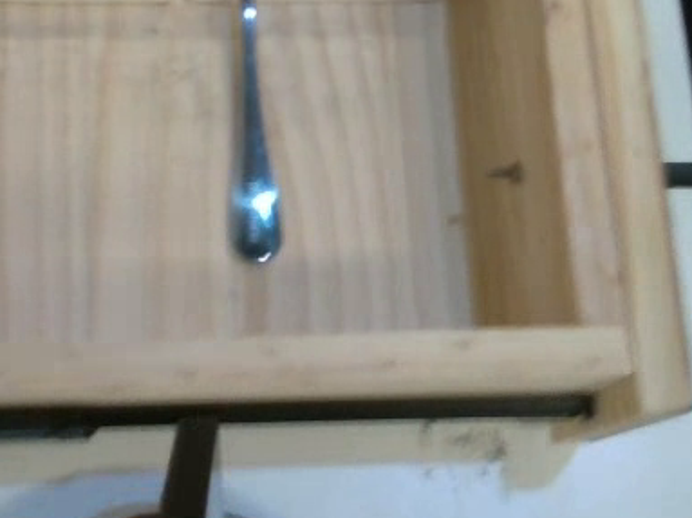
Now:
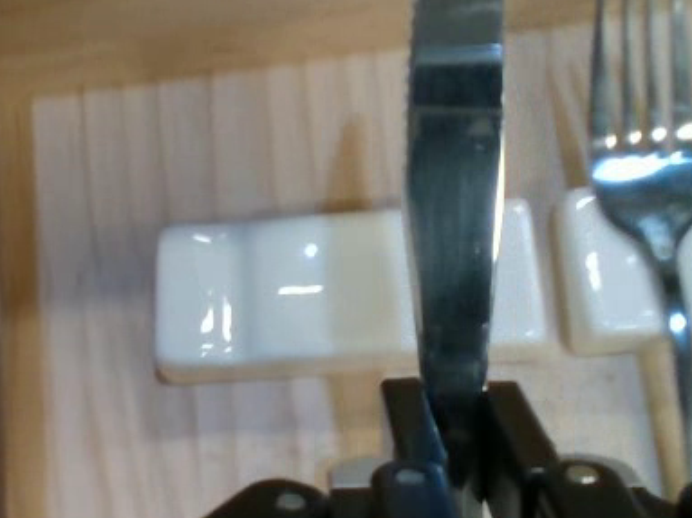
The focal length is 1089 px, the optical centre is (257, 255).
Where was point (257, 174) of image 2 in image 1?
out of view
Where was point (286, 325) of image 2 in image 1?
out of view
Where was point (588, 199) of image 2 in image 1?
out of view
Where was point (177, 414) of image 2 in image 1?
out of view
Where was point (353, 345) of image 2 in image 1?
out of view
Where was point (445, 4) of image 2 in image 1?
out of view
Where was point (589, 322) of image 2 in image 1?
out of view
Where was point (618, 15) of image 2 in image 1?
out of view
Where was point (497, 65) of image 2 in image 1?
out of view
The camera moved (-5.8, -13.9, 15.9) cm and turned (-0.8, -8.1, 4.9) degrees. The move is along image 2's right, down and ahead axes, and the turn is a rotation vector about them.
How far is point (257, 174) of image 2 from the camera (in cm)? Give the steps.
Same point in image 1: out of view, so can't triangulate
Estimated depth ~ 32.3 cm
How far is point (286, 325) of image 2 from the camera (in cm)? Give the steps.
Same point in image 1: out of view, so can't triangulate
Estimated depth ~ 29.2 cm
